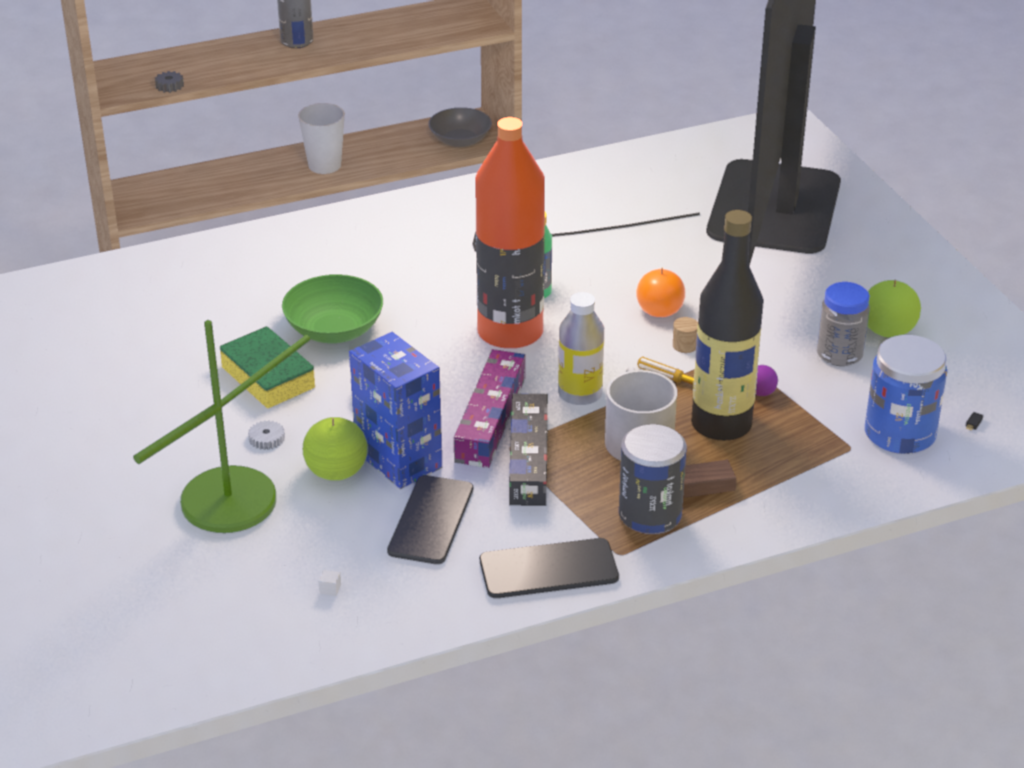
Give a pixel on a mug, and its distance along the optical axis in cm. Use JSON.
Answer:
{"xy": [637, 405], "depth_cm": 242.8}

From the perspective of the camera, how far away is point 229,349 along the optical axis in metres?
2.509

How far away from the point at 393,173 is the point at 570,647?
1069mm

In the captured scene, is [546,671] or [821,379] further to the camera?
[546,671]

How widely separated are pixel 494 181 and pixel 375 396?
12.81 inches

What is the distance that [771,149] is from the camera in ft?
8.542

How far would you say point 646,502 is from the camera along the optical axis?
2247mm

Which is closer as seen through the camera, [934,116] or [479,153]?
[479,153]

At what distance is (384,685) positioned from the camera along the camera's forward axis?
2.125m

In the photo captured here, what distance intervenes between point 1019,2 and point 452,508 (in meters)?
3.068

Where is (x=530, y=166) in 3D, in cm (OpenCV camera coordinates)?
(2.3, -26.9, 243.3)

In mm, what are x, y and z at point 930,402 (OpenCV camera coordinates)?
(499, 22, 2347)

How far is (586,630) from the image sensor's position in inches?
122.82

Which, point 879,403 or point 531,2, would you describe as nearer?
point 879,403

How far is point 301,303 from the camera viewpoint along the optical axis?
2615 mm

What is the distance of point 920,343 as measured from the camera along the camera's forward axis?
236.8 centimetres

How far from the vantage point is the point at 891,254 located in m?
2.743

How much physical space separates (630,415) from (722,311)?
0.542 ft
